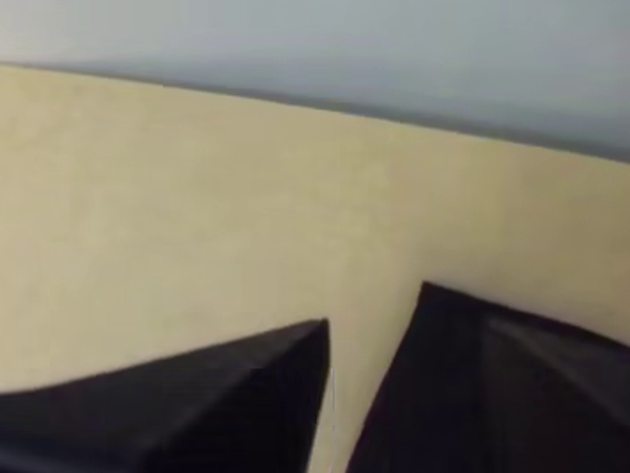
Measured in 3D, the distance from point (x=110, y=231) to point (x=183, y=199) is 2.9 cm.
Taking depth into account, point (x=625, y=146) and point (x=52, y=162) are 21.5 cm apart.
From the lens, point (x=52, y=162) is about 22.3 cm away.
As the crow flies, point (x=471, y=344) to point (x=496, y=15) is 9.6 cm.
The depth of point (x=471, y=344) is 17.0 cm.
